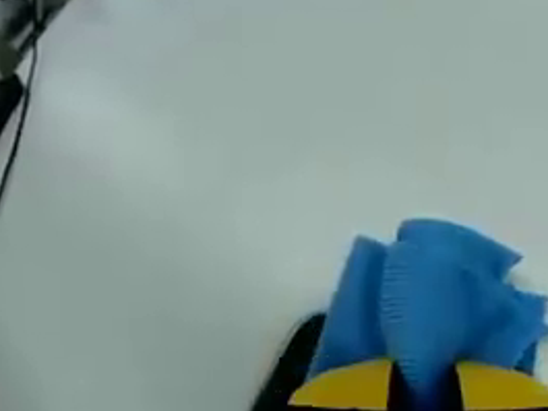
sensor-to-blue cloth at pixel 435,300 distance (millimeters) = 107
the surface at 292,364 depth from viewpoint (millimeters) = 146
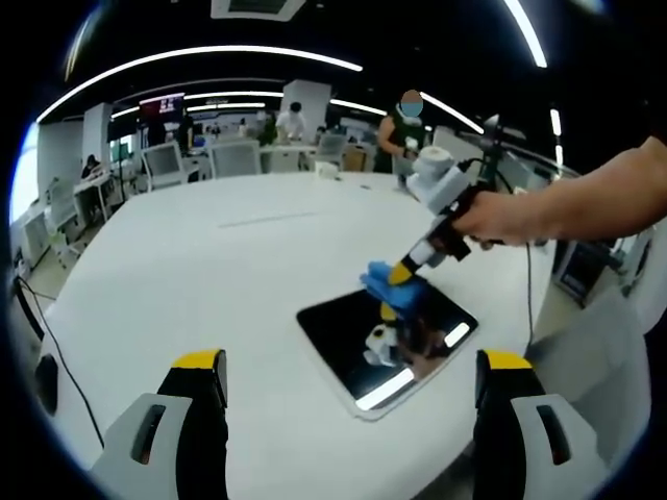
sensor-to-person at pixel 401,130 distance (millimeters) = 1324
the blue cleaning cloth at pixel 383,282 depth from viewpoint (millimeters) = 328
